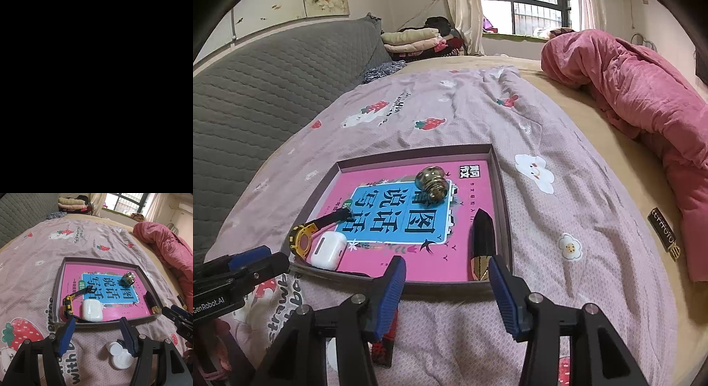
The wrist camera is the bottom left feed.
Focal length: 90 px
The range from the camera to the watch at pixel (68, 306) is 16 cm.
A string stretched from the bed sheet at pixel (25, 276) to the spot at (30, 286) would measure 6 cm.
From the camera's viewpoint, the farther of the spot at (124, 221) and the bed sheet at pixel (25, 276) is the spot at (124, 221).
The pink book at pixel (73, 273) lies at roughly 28 cm from the camera.
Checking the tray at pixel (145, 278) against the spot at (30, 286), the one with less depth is the spot at (30, 286).
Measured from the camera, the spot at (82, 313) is 19 cm away.
